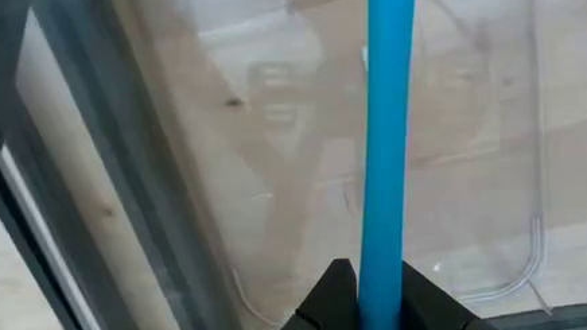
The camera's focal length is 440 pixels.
Prompt: Estimate depth: point (462, 121). (in millimeters) Tell me briefly.
Response: Looking through the camera, point (462, 121) is about 171 mm away.

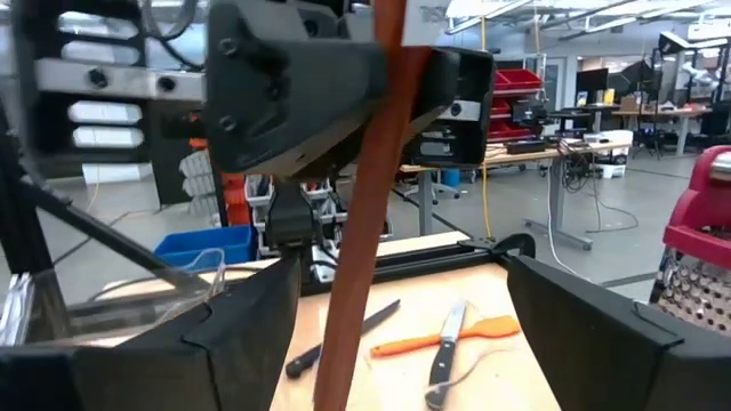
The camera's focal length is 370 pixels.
Prompt: Estimate depth: point (665, 58). (in millimeters) Tell me briefly.
Response: Looking through the camera, point (665, 58) is about 5148 mm away.

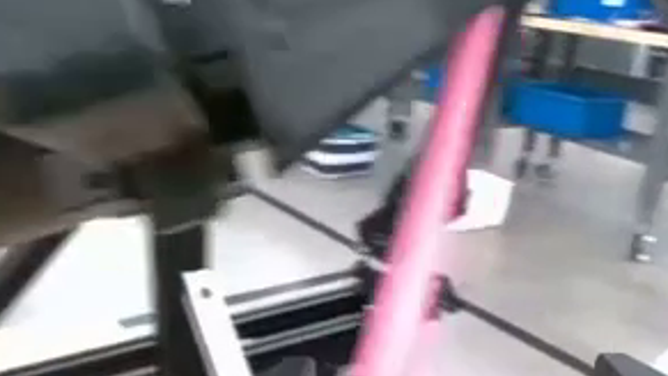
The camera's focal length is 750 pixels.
Prompt: Estimate depth: point (630, 338). (in millimeters) Tell me briefly.
Response: Looking through the camera, point (630, 338) is about 2633 mm away.

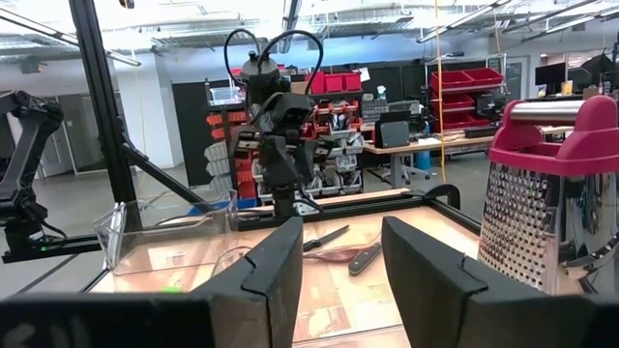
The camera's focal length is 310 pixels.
Prompt: Estimate depth: point (137, 102). (in millimeters) Tell me briefly.
Response: Looking through the camera, point (137, 102) is about 5051 mm away.

